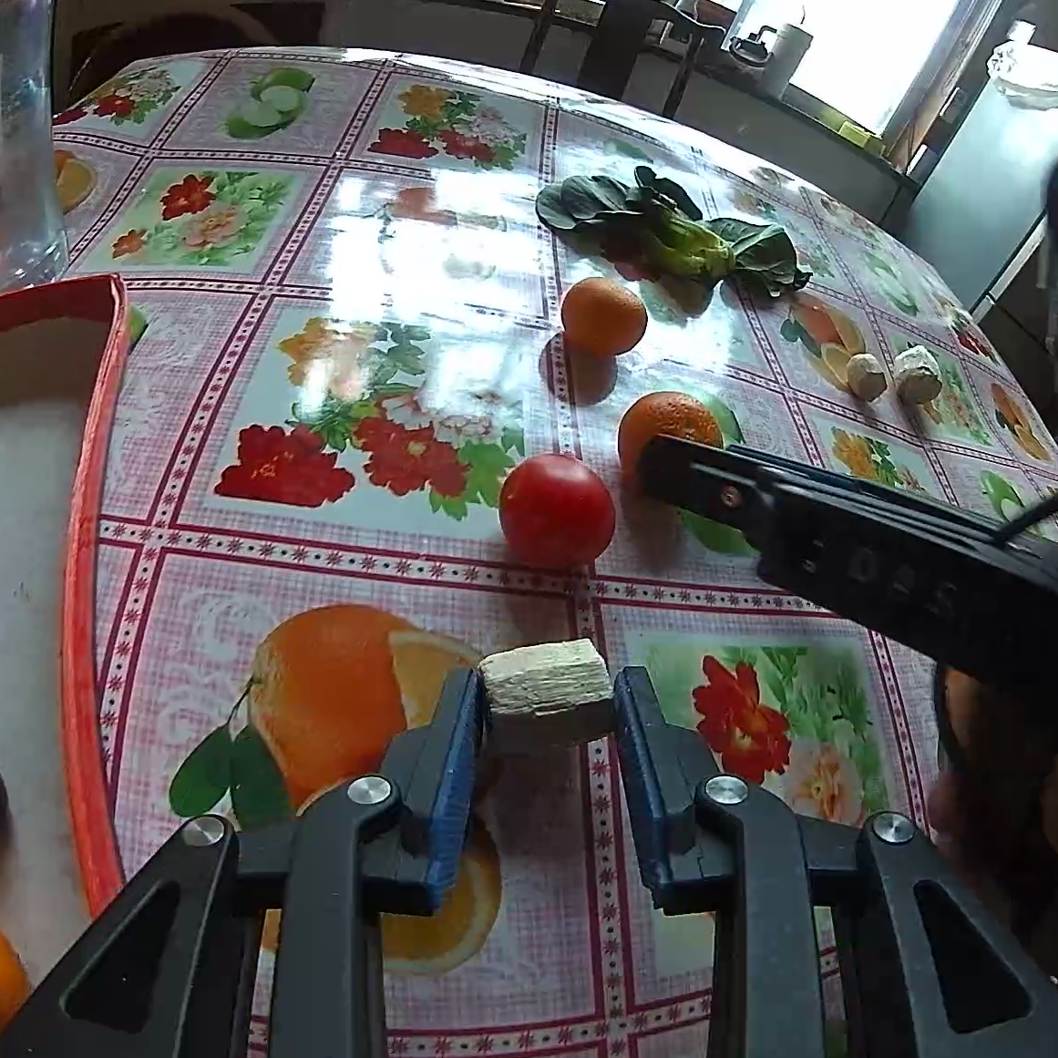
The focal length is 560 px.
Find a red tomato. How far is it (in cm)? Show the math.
Position in the image: (558, 508)
Opposite edges: (498, 512), (615, 512)
Apparent size = 615 − 498 = 117 px
Real size ≈ 3.2 cm
Depth = focal length × real size / apparent size = 560 × 3.2 / 117 = 15.3 cm
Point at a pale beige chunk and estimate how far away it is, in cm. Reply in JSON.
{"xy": [544, 686], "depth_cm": 11.4}
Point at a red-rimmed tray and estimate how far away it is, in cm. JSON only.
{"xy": [84, 525], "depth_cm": 10.0}
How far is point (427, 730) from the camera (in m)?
0.097
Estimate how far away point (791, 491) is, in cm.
9.6
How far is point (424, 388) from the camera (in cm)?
18.8
